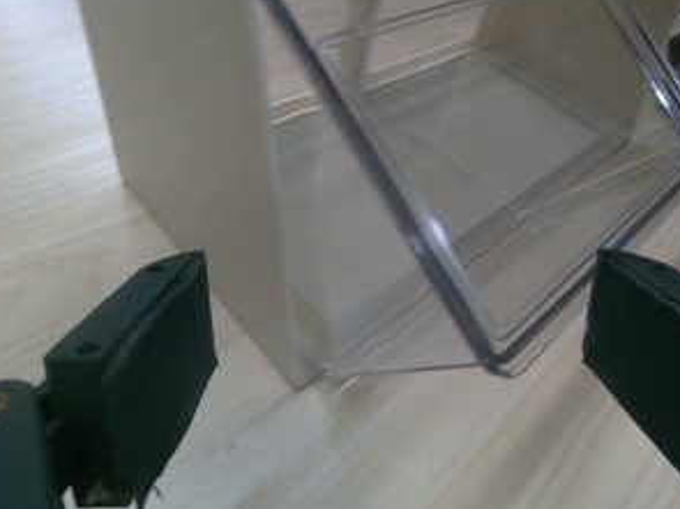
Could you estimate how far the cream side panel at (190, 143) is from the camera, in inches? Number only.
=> 5.7
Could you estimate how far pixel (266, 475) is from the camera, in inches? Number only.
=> 5.9
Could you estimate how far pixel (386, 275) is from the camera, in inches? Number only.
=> 8.1
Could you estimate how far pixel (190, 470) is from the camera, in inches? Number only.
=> 5.9
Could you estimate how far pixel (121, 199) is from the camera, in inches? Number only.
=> 8.3
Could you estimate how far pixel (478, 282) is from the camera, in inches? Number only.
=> 8.3
